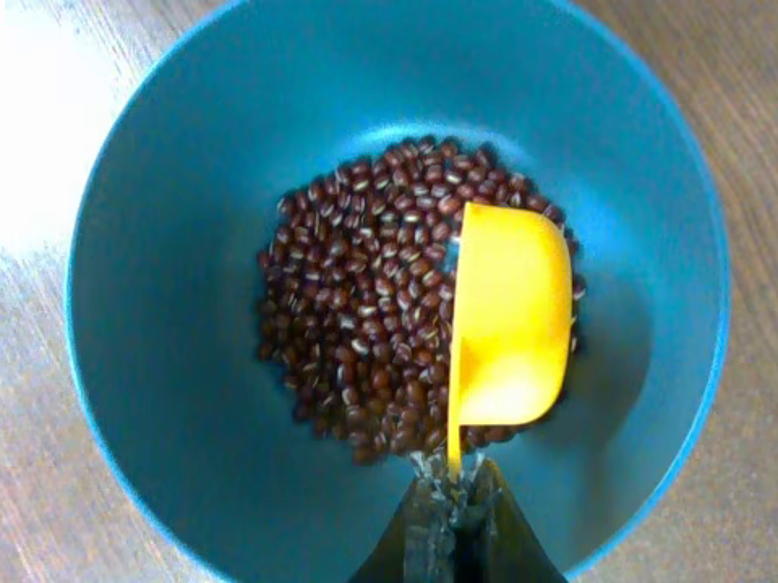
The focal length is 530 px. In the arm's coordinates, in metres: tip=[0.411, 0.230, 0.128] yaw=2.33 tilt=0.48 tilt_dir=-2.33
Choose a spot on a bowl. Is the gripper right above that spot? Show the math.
Bowl: at (412, 83)
Going straight down, the gripper lands at: (476, 386)
Offset right in the image ≈ -0.022 m
Offset up in the image ≈ 0.106 m
Image right, in the arm's axes = (cos(yaw), sin(yaw)) = (cos(2.33), sin(2.33)) = (-0.688, 0.725)
Image up, in the arm's axes = (-sin(yaw), cos(yaw)) = (-0.725, -0.688)
Move = offset right * image right + offset up * image up = -0.022 * (-0.688, 0.725) + 0.106 * (-0.725, -0.688) = (-0.062, -0.089) m
New position = tip + move = (0.411, 0.230) + (-0.062, -0.089) = (0.349, 0.141) m
Distance to move = sqrt((-0.062)^2 + (-0.089)^2) = 0.108 m
Lined up (within 0.02 m)? 0.108 >= 0.02, so no
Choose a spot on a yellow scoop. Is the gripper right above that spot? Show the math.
Yellow scoop: at (512, 300)
Going straight down, the gripper lands at: (476, 386)
Offset right in the image ≈ 0.010 m
Offset up in the image ≈ 0.034 m
Image right, in the arm's axes = (cos(yaw), sin(yaw)) = (cos(2.33), sin(2.33)) = (-0.688, 0.725)
Image up, in the arm's axes = (-sin(yaw), cos(yaw)) = (-0.725, -0.688)
Move = offset right * image right + offset up * image up = 0.010 * (-0.688, 0.725) + 0.034 * (-0.725, -0.688) = (-0.032, -0.016) m
New position = tip + move = (0.411, 0.230) + (-0.032, -0.016) = (0.379, 0.214) m
Distance to move = sqrt((-0.032)^2 + (-0.016)^2) = 0.036 m
Lined up (within 0.02 m)? 0.036 >= 0.02, so no
